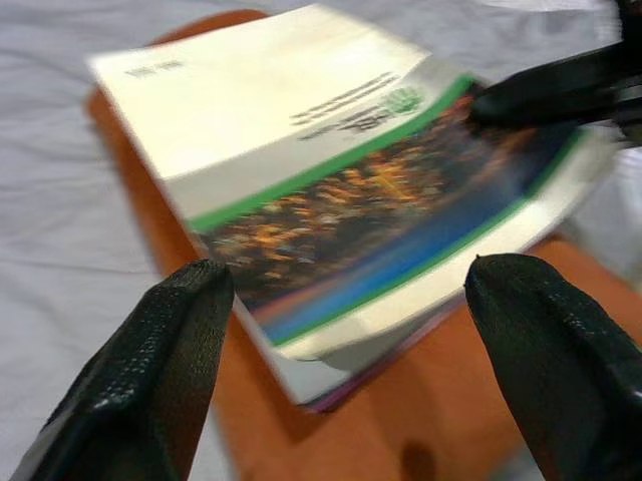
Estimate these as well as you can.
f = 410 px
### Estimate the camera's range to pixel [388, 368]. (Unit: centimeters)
About 17.9 centimeters

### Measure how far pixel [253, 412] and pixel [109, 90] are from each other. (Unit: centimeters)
About 23.9 centimeters

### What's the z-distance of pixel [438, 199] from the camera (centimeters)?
About 21.0 centimeters

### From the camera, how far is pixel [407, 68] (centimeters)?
About 28.8 centimeters

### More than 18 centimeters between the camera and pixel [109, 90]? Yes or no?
Yes

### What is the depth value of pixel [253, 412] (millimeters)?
About 191 millimeters

